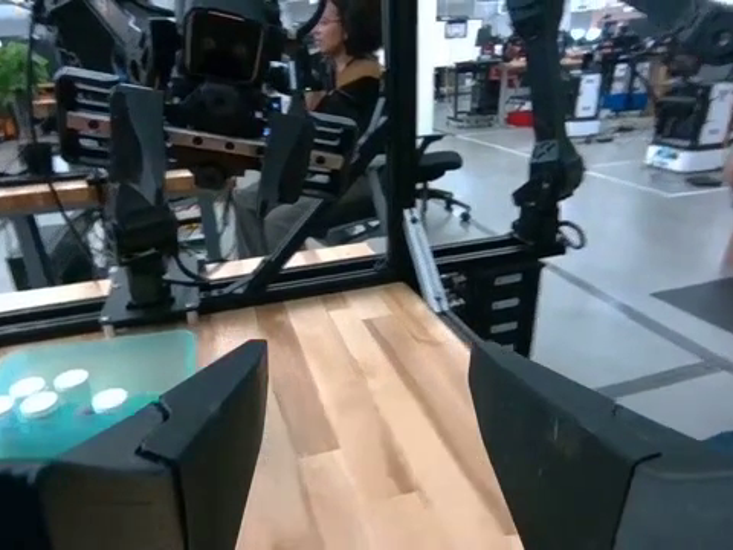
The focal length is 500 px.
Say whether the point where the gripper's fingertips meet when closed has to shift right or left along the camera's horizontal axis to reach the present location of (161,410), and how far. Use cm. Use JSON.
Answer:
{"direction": "left", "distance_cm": 3.3}

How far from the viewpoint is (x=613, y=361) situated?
2.171m

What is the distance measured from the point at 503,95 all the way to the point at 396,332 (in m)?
5.748

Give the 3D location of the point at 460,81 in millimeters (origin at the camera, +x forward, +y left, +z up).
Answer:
(5723, -1059, 2200)

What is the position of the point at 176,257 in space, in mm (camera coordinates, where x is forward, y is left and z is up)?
(655, 258, 24)

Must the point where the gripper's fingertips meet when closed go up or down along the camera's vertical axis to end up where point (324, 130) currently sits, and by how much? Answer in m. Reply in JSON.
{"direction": "up", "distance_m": 0.114}

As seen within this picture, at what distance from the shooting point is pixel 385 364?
56.0 centimetres

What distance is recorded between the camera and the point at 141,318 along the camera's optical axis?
2.058 feet

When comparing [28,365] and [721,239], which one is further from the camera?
[721,239]

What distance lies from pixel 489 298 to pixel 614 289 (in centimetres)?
231.1

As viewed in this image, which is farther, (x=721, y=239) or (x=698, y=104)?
(x=698, y=104)

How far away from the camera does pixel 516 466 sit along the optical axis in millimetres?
88

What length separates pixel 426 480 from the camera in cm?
40.4

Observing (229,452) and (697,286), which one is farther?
(697,286)

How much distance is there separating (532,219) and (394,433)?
48.9cm

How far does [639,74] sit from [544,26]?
5991 millimetres

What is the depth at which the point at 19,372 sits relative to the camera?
436mm

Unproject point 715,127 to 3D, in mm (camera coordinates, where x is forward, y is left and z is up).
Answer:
(4593, -3095, 1311)

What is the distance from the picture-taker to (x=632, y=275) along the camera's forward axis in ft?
9.729

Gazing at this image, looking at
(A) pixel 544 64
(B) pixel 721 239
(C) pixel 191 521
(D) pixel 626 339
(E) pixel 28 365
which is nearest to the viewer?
(C) pixel 191 521

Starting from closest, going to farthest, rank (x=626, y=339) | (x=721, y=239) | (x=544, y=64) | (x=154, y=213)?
(x=154, y=213)
(x=544, y=64)
(x=626, y=339)
(x=721, y=239)

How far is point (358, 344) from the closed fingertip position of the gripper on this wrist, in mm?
493

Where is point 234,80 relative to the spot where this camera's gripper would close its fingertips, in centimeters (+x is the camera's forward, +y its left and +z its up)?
(18.3, 8.2, 13.7)

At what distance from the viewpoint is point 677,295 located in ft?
8.889

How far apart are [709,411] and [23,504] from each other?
227.9 cm

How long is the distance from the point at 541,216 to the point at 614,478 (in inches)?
31.07

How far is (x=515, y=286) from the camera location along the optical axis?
81.4 centimetres
